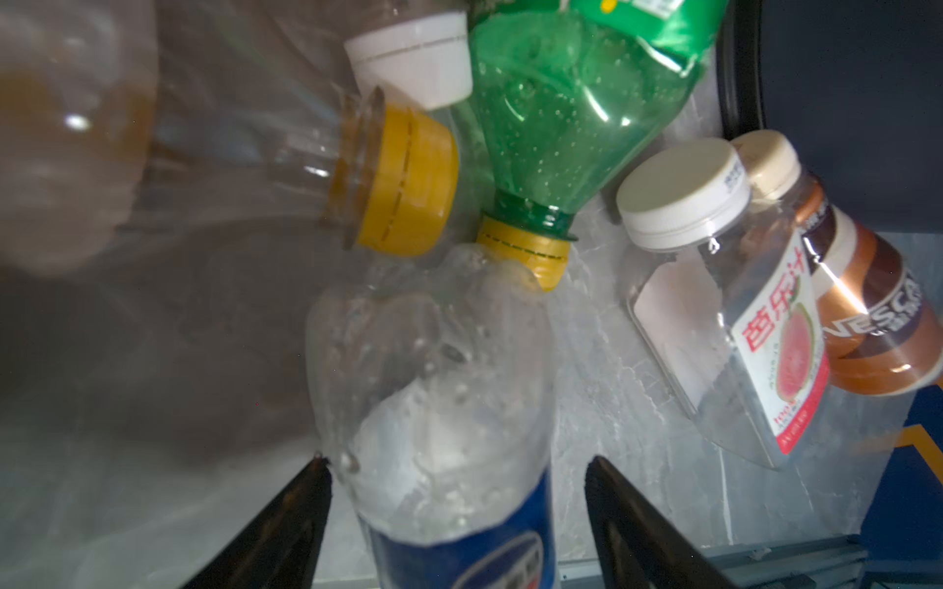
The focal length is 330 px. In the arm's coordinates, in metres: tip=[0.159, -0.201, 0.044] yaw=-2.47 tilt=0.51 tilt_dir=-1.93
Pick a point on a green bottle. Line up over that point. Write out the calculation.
Green bottle: pixel (584, 74)
Spot straight below the gripper: (417, 414)
Error right in the picture ≈ 0.029 m
Error up in the picture ≈ 0.099 m
Picture right, in the arm's axes = (cos(yaw), sin(yaw)) = (cos(-2.47), sin(-2.47)) = (-0.783, -0.622)
Picture up, in the arm's axes = (-sin(yaw), cos(yaw)) = (0.622, -0.783)
Move = error right × picture right + error up × picture up = 0.029 × (-0.783, -0.622) + 0.099 × (0.622, -0.783) = (0.039, -0.096) m
Goal = tip + move = (0.159, -0.201) + (0.039, -0.096) = (0.198, -0.297) m
Length of the move = √(0.039² + (-0.096)²) = 0.104 m
Lined up to begin with (within 0.02 m)? 0.104 ≥ 0.02, so no
